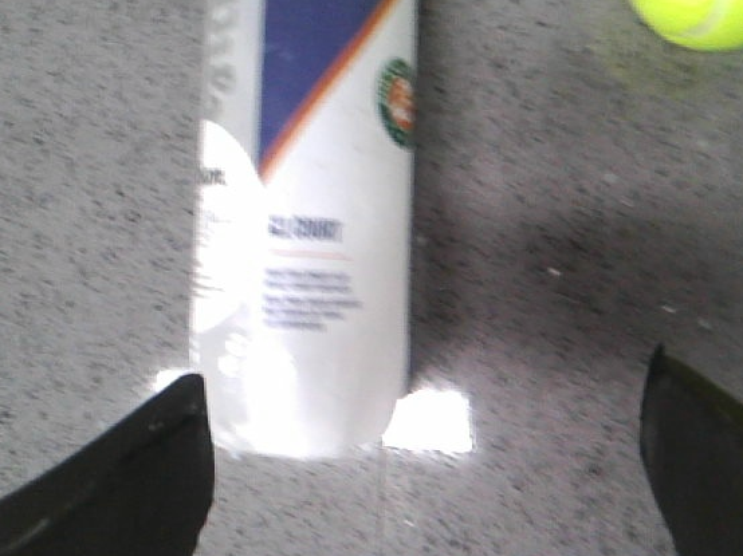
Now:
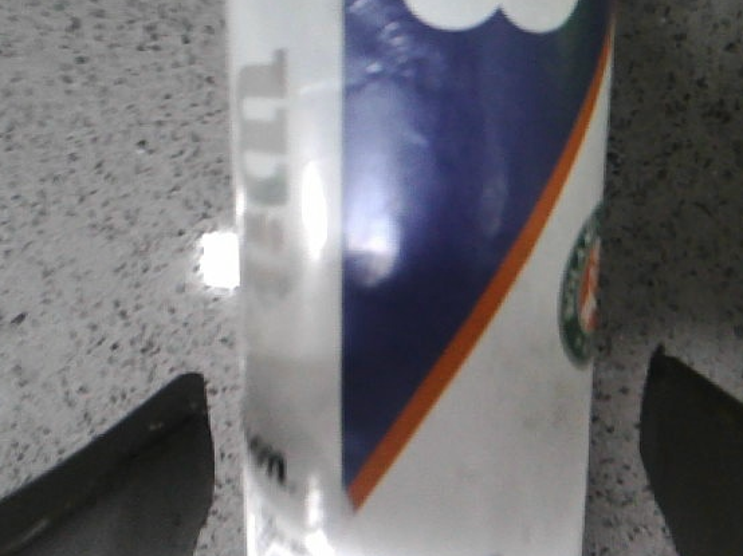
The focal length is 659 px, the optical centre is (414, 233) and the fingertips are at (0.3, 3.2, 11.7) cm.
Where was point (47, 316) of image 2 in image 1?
[67, 196]
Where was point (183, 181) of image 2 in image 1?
[171, 103]
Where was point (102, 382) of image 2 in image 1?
[98, 242]
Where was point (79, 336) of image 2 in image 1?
[87, 209]
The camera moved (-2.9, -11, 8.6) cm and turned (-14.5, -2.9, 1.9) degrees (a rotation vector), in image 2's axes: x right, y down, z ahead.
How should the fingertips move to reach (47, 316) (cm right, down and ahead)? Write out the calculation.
In image 1: (67, 196)
Lens distortion: small
Without the rotation = (67, 196) rotated by (14.5, 2.9, -1.9) degrees = (90, 37)
Parallax in y = 37 - 316 = -279 px
Pixels from centre = 37 - 233 = -196 px
Depth = (focal length · move down - pixels from centre · move ahead) / parallax = (659 · (-11) - (-196) · 8.6) / (-279) = (-7249 - (-1685.6)) / (-279) = -5563.4 / (-279) = 19.9 cm
Right of the camera ≈ -10.9 cm
Down from the camera ≈ 2.5 cm
From the fingertips = (right, down, depth) - fingertips = (-10.9, 2.5, 19.9) - (0.3, 3.2, 11.7) = (-11.2, -0.7, 8.2) cm
Between the fingers? no
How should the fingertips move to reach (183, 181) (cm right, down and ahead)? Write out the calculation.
In image 1: (171, 103)
Lens distortion: small
Without the rotation = (171, 103) rotated by (14.5, 2.9, -1.9) degrees = (182, -71)
Parallax in y = -71 - 181 = -252 px
Pixels from centre = -71 - 233 = -304 px
Depth = (focal length · move down - pixels from centre · move ahead) / parallax = (659 · (-11) - (-304) · 8.6) / (-252) = (-7249 - (-2614.4)) / (-252) = -4634.6 / (-252) = 18.4 cm
Right of the camera = (x - centre x) · depth / focal length = (183 - 414) · 18.4 / 659 = -6.4 cm
Down from the camera = (y - centre y) · depth / focal length = (181 - 233) · 18.4 / 659 = -1.5 cm
From the fingertips = (right, down, depth) - fingertips = (-6.4, -1.5, 18.4) - (0.3, 3.2, 11.7) = (-6.7, -4.7, 6.7) cm
Between the fingers? no
